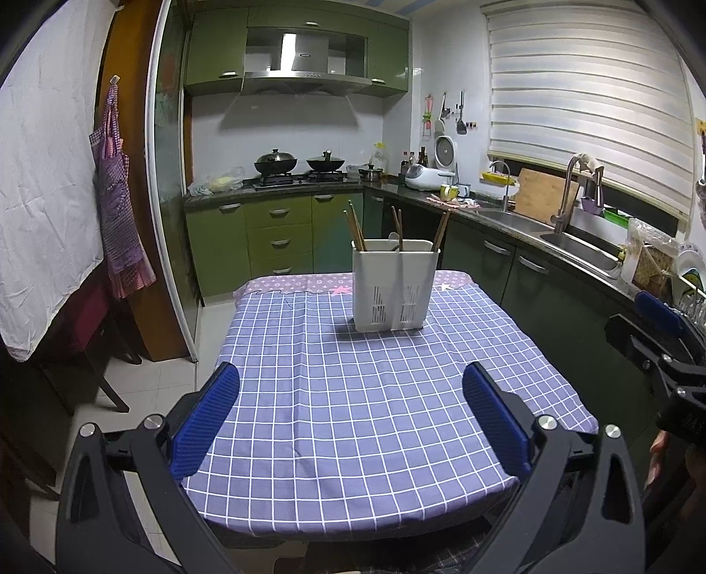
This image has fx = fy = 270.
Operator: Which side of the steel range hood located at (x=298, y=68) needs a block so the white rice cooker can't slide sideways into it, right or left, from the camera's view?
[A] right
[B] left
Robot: [A]
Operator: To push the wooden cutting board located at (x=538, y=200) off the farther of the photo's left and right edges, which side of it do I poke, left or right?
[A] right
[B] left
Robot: [A]
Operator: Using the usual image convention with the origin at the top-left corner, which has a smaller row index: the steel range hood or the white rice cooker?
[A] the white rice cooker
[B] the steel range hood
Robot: [B]
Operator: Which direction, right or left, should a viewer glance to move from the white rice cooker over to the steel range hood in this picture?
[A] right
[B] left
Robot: [B]
